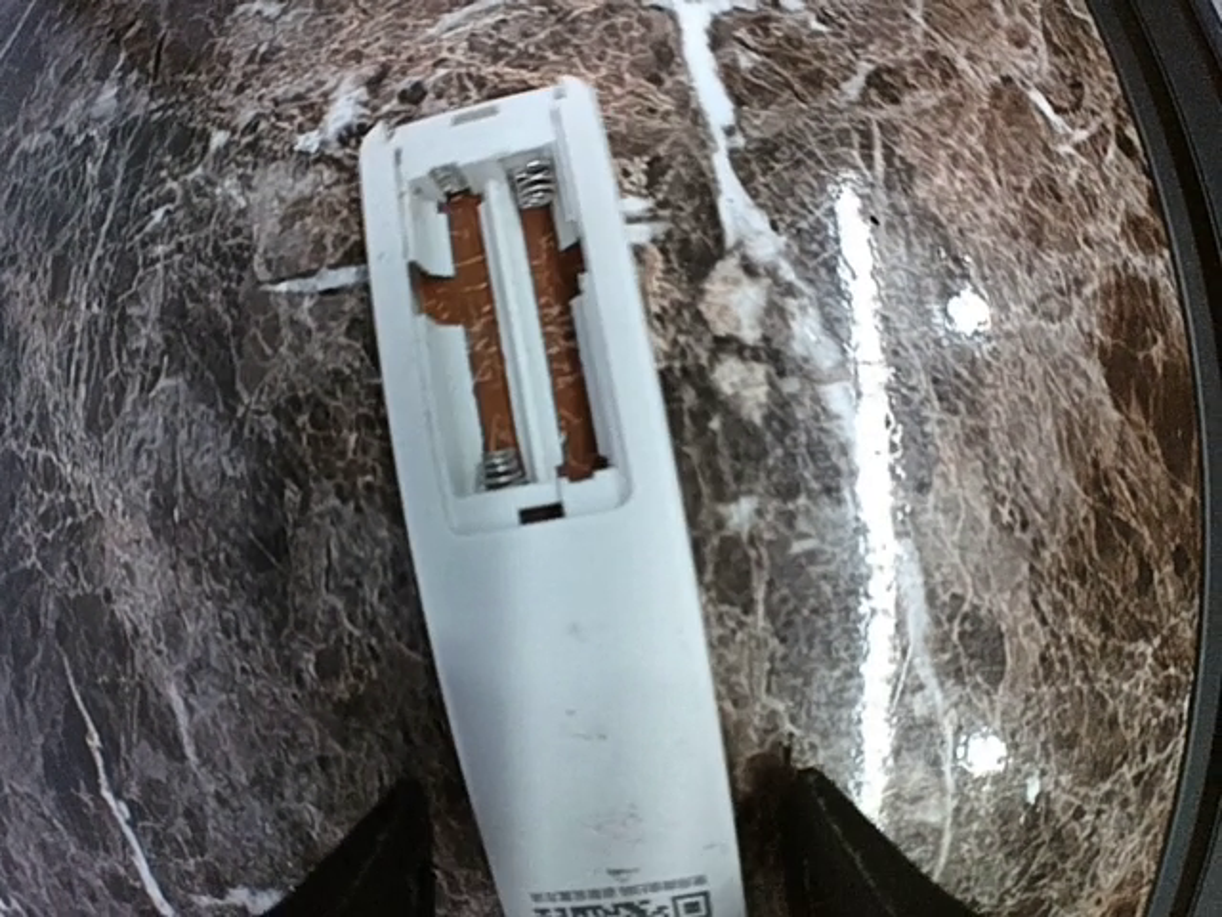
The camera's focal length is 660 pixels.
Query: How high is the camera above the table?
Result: ~101 millimetres
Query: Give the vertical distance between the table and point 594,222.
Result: ~19 millimetres
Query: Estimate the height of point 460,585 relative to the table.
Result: ~21 millimetres
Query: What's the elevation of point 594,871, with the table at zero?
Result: ~21 millimetres
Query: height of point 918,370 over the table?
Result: ~0 millimetres
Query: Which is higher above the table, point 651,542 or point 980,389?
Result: Point 651,542
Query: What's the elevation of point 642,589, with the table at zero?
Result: ~21 millimetres
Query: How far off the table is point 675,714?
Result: ~22 millimetres
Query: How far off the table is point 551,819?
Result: ~21 millimetres
